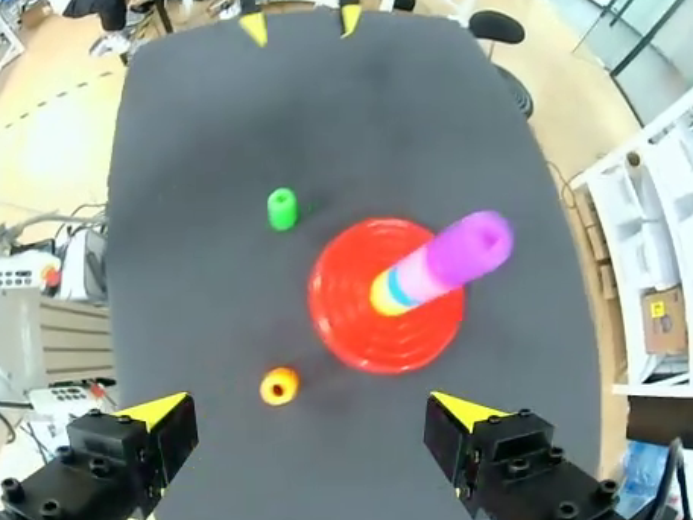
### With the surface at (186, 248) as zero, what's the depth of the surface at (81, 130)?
Seen from the camera, the surface at (81, 130) lies further off than the surface at (186, 248) by about 28.9 inches.

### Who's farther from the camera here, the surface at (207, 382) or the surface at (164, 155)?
Out of the surface at (207, 382) and the surface at (164, 155), the one further from the camera is the surface at (164, 155).

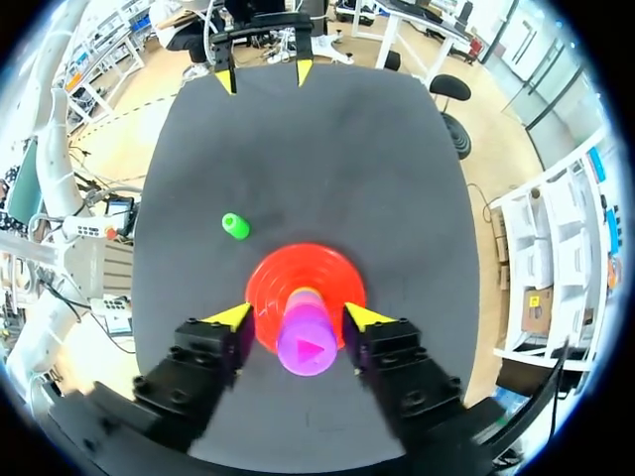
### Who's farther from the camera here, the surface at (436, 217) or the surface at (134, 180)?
Out of the surface at (436, 217) and the surface at (134, 180), the one further from the camera is the surface at (134, 180).

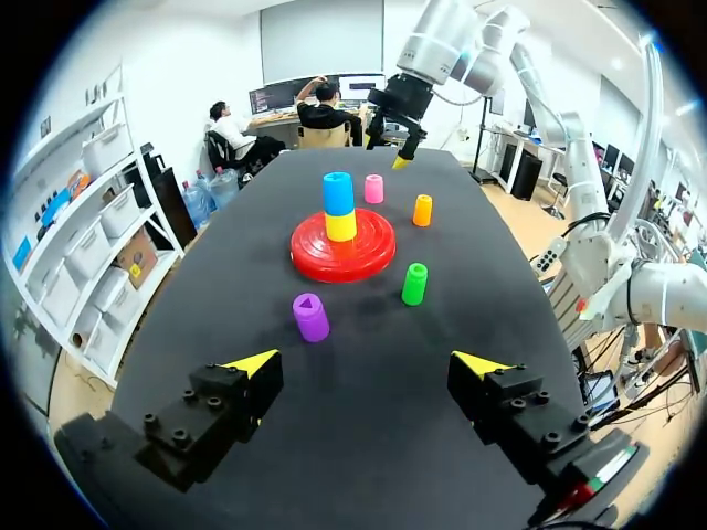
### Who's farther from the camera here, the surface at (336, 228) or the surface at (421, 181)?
Out of the surface at (336, 228) and the surface at (421, 181), the one further from the camera is the surface at (421, 181).

